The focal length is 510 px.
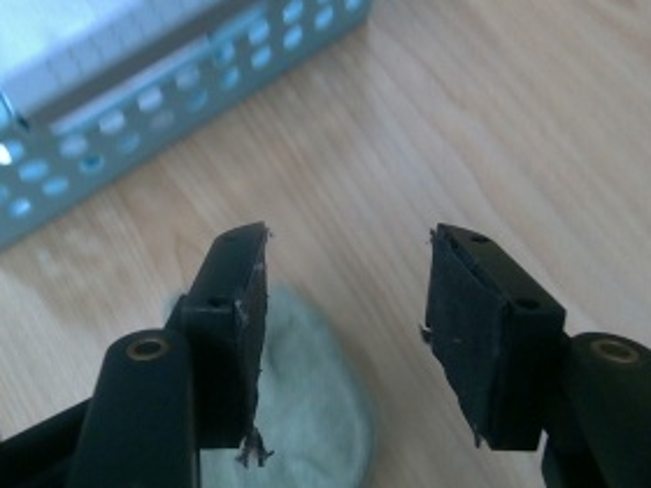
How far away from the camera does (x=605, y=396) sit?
0.206ft

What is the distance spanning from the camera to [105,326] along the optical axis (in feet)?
0.610

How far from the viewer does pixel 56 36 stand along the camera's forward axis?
7.34 inches

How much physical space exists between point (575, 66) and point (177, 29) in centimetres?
17.5

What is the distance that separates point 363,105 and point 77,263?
0.433ft

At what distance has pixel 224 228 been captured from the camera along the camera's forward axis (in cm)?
19.7

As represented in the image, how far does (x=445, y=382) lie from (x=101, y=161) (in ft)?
0.489

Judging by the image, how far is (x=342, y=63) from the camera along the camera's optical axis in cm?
21.8

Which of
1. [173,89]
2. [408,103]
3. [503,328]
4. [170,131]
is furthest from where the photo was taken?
[408,103]

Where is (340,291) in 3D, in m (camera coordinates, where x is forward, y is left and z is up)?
(0.193, -0.006, -0.018)

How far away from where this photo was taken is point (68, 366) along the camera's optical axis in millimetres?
182

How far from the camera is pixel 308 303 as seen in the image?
0.191m

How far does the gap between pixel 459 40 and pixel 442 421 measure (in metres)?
0.159

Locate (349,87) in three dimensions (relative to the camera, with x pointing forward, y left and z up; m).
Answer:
(0.216, -0.010, 0.067)

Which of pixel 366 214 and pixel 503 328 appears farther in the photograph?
pixel 366 214

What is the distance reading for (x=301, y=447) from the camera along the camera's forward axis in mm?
176

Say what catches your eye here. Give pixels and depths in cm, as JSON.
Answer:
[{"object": "sock", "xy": [319, 428], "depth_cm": 17.7}]
